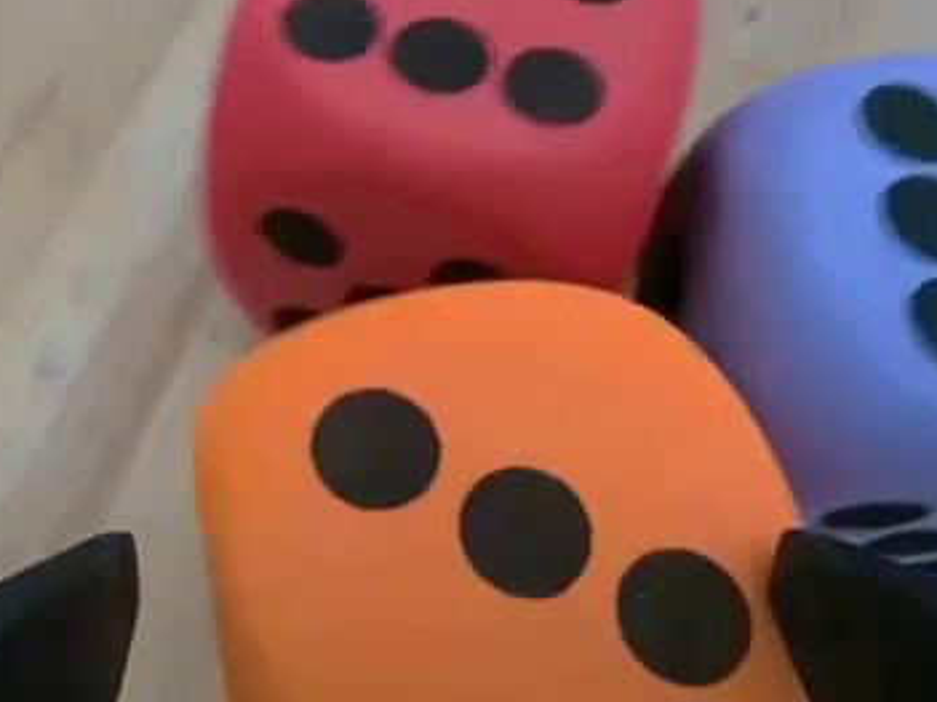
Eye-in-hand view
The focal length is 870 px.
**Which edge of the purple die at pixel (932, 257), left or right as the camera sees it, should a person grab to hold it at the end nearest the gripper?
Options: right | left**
left

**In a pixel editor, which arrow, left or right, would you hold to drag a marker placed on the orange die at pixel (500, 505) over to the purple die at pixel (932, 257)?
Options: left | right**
right

